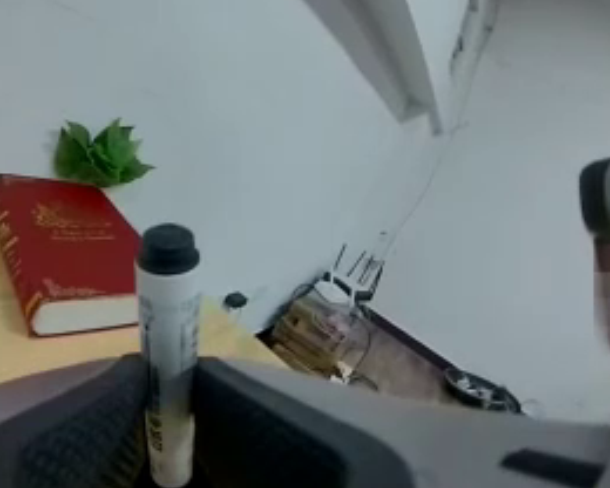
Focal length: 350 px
The spot at pixel <381, 400> is how far from the spot at pixel <195, 205> in cm? Answer: 80.8 centimetres.
From where the camera is, is the spot at pixel <249, 195> the more distant one compared to the spot at pixel <156, 289>? Answer: Yes.
What is the depth value of the spot at pixel <195, 205> in cm? Answer: 83.7 centimetres.
